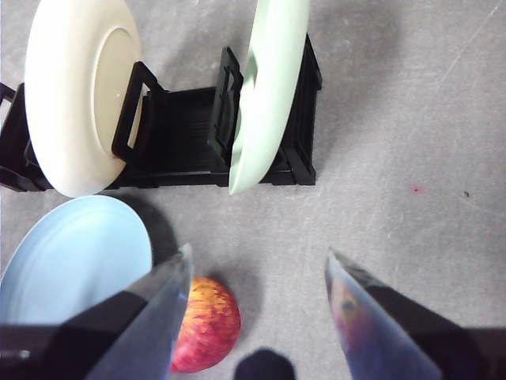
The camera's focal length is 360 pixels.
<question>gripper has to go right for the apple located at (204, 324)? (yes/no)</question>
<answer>no</answer>
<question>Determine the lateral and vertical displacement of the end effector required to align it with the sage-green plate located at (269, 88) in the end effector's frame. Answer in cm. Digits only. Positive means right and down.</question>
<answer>(0.6, -5.3)</answer>
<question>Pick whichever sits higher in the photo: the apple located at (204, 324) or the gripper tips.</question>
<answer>the gripper tips</answer>
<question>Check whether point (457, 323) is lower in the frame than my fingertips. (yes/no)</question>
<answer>yes</answer>
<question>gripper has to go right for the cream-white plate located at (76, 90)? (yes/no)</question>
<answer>no</answer>
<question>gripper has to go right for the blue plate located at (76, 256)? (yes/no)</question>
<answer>no</answer>
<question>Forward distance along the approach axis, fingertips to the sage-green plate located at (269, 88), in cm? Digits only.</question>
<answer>8.6</answer>
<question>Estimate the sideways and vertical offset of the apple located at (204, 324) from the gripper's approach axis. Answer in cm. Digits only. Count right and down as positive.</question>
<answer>(-3.9, 11.2)</answer>
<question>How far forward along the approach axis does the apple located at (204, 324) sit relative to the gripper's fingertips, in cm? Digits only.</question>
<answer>9.0</answer>
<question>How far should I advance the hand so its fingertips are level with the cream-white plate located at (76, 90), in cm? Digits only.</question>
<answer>15.1</answer>
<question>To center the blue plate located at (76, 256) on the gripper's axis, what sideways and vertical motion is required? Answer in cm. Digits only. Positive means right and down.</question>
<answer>(-20.3, 14.3)</answer>
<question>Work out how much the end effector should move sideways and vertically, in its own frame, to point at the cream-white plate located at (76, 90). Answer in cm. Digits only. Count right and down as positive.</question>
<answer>(-13.1, -4.5)</answer>
